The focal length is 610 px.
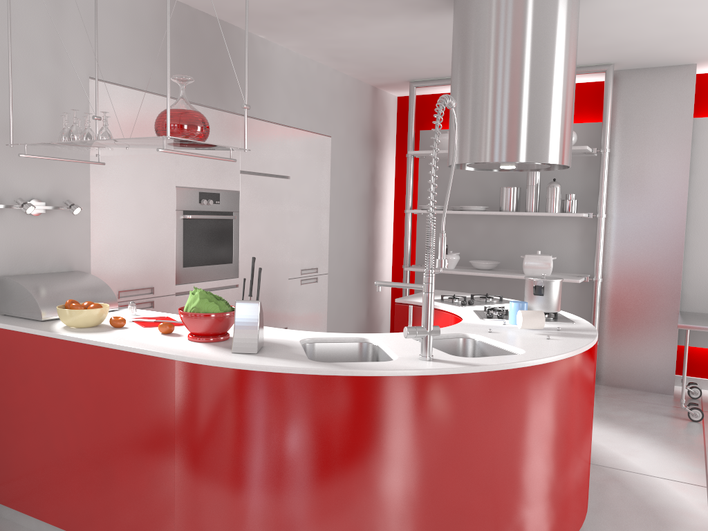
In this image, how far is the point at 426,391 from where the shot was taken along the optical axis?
199cm

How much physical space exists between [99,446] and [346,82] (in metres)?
3.92

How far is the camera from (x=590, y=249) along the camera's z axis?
5211mm

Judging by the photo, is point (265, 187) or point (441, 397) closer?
point (441, 397)

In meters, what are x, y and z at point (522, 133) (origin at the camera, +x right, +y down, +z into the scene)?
(0.82, -0.64, 2.98)

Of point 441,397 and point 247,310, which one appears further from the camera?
point 247,310

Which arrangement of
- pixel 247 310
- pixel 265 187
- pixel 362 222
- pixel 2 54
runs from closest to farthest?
pixel 247 310 → pixel 2 54 → pixel 265 187 → pixel 362 222

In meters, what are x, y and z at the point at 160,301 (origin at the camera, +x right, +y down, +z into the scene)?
(-1.15, 0.21, 3.62)

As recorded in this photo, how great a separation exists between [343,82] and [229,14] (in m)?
1.66

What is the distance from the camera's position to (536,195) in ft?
16.3

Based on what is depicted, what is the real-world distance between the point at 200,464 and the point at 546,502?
1.26m

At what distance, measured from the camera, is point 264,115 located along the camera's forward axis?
439 centimetres

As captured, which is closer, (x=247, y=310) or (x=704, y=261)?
(x=247, y=310)

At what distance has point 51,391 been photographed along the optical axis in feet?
7.97

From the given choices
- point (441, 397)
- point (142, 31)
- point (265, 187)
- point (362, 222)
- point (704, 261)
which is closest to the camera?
point (441, 397)

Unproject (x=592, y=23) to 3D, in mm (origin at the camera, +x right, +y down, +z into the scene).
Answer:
(1484, -1505, 3808)

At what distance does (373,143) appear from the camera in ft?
19.3

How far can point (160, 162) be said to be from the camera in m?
3.56

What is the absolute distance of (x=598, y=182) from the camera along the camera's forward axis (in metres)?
5.15

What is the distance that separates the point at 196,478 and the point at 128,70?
227cm

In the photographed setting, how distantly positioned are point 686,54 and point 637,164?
0.88 m

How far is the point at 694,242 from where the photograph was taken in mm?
4836

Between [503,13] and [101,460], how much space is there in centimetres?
265
